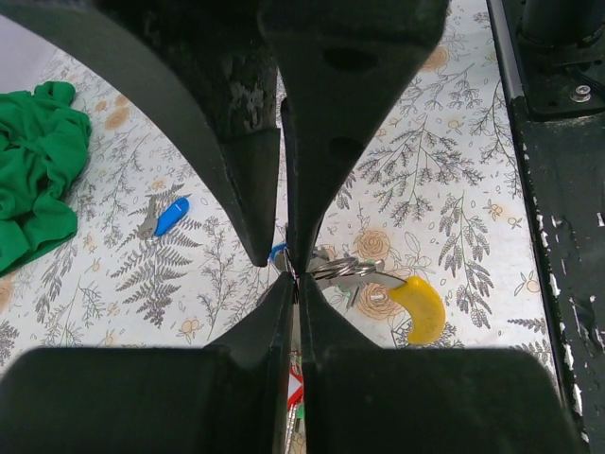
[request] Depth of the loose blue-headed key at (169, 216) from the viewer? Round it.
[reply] 15 inches
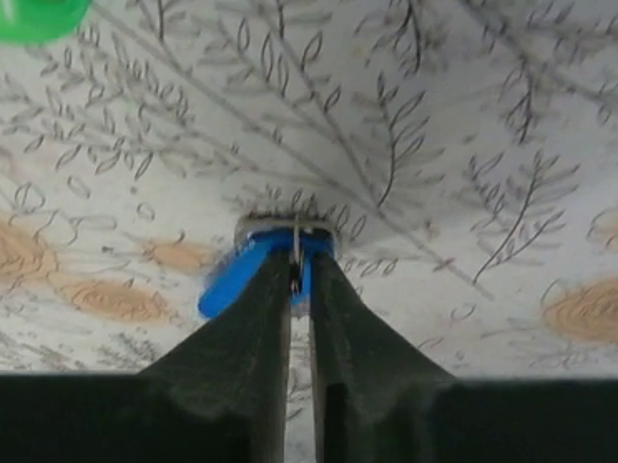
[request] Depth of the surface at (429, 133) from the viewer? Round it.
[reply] 5 inches
